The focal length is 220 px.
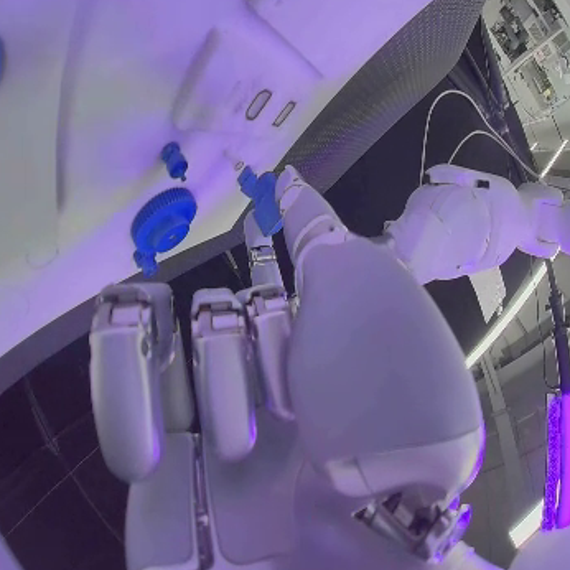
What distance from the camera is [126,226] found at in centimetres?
15.4

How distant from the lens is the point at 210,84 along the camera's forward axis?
3.91 inches

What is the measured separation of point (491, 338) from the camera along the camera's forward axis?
5.264 feet

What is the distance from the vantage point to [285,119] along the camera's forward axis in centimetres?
18.1

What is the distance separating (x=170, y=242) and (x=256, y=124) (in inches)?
4.42

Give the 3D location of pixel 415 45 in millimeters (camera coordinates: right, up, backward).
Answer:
(166, 257, -190)

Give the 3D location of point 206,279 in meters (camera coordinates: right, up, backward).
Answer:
(-0.319, 0.016, -0.883)

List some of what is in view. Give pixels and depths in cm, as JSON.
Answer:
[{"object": "blue gear", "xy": [163, 219], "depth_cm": 16.7}]

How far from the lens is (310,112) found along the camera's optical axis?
0.689 ft

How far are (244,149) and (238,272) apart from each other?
85.3 centimetres

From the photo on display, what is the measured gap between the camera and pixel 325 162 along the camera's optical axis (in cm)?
41.8

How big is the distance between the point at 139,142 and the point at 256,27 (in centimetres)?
8.4

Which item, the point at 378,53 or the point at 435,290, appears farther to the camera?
the point at 435,290

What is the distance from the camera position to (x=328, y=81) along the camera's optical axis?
173 millimetres

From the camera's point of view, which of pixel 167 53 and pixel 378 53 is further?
pixel 378 53

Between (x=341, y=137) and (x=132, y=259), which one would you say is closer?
(x=132, y=259)

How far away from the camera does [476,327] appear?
895 mm

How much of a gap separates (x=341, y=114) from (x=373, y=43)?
123 mm
